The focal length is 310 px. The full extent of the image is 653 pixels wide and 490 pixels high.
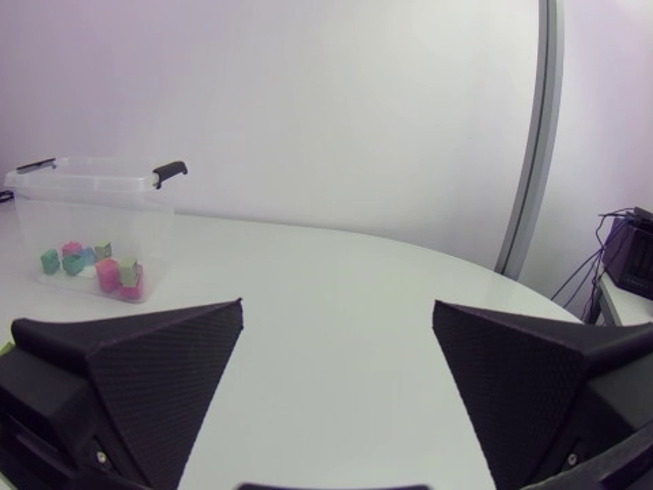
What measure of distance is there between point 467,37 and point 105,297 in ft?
3.33

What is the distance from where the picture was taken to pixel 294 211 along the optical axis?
0.81 metres

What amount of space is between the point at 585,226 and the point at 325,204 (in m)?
1.13

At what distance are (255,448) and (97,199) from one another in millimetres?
321

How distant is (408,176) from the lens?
2.633 feet

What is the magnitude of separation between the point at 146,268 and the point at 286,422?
26.7cm

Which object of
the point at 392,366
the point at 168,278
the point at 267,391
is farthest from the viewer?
the point at 168,278

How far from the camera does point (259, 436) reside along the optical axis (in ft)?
0.76

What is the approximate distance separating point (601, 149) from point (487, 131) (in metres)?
0.69

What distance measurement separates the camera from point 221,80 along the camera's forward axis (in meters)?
0.66

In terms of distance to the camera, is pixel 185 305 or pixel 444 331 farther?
pixel 185 305

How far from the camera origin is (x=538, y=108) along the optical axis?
544 mm

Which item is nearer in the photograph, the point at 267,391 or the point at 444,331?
the point at 444,331

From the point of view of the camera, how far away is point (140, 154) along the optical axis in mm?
701

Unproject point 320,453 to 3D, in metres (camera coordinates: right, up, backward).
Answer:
(-0.007, -0.180, -0.223)

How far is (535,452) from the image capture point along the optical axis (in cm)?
4.7

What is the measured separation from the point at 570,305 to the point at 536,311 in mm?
1036

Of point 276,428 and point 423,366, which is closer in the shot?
point 276,428

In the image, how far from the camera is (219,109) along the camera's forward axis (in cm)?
68.7

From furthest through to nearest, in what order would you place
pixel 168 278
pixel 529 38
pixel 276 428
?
pixel 529 38 → pixel 168 278 → pixel 276 428

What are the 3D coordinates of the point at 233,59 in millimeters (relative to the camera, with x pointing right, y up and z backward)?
(-236, 453, -640)

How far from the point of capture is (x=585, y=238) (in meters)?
1.01

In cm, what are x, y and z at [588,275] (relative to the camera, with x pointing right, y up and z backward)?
(124.5, -16.7, -108.4)
